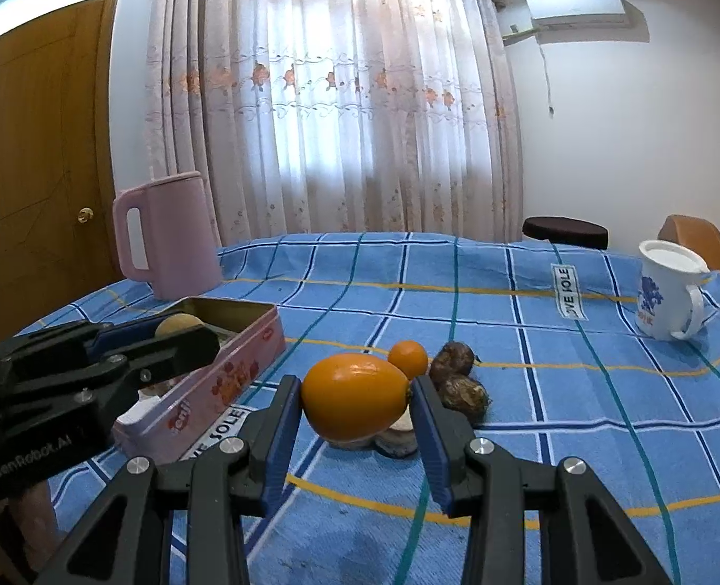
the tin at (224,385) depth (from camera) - 24.1 centimeters
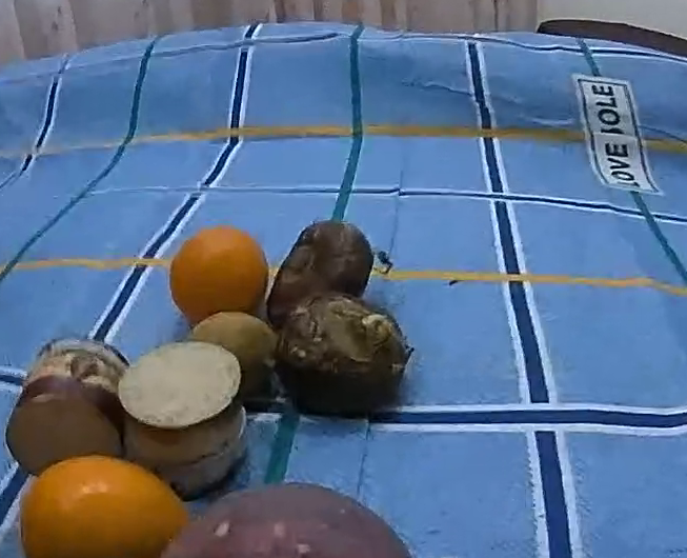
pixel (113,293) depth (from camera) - 25.4 centimeters
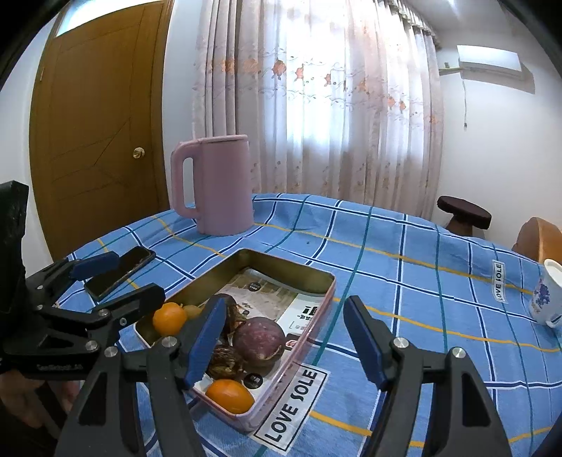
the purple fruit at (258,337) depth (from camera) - 17.6 centimeters
